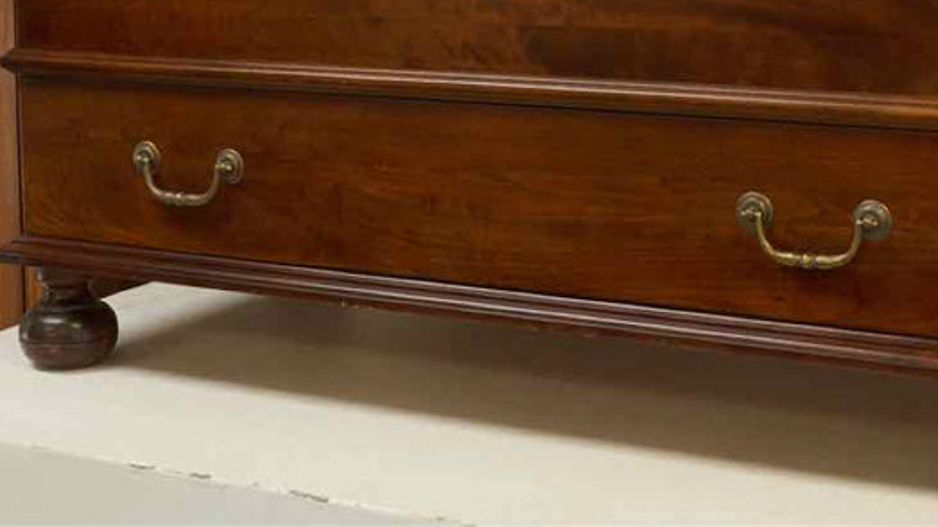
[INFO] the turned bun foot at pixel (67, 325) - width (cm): 10
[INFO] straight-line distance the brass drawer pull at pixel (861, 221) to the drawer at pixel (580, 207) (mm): 287
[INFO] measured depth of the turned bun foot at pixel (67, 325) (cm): 296
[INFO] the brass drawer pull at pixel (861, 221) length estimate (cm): 14
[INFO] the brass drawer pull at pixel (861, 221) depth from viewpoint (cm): 253
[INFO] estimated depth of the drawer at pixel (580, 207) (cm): 267
